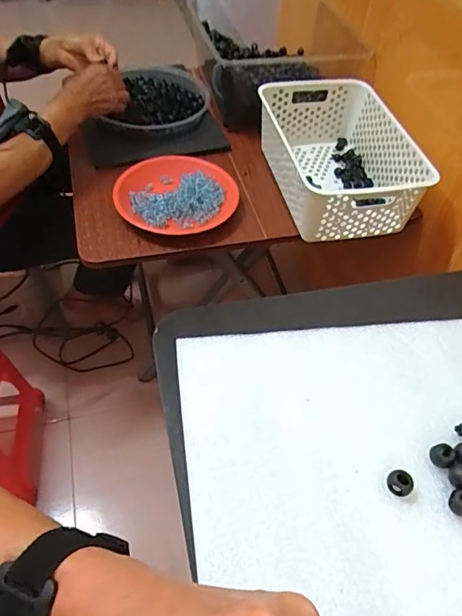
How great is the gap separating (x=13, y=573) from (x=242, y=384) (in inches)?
7.17

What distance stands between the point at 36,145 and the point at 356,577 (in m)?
0.72

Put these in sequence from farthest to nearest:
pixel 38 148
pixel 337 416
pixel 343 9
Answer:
pixel 343 9
pixel 38 148
pixel 337 416

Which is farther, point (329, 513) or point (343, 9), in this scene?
point (343, 9)

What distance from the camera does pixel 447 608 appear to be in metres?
0.27

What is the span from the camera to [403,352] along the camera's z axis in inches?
14.98

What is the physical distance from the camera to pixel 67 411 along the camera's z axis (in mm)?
1160

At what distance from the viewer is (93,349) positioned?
1.18 metres

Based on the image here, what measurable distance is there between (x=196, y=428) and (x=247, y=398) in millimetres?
42

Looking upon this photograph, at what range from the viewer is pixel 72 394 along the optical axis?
1.18m

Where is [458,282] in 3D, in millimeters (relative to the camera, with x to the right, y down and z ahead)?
(212, -24, 456)

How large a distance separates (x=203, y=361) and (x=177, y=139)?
66.8 centimetres

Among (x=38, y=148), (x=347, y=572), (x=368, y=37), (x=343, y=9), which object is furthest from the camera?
(x=343, y=9)

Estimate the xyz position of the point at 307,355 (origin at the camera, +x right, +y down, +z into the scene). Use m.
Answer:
(0.058, 0.036, 0.372)

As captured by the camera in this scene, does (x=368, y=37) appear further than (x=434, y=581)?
Yes

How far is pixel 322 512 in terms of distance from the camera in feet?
0.98

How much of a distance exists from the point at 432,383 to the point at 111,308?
978mm

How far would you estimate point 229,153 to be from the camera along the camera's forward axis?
0.92 metres

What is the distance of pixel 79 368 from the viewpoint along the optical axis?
1.22 metres

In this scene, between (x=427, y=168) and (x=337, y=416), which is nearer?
(x=337, y=416)

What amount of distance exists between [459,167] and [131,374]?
33.61 inches

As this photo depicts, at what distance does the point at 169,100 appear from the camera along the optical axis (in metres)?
0.94

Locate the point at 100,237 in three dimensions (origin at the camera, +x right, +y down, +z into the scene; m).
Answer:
(-0.202, -0.110, 0.757)
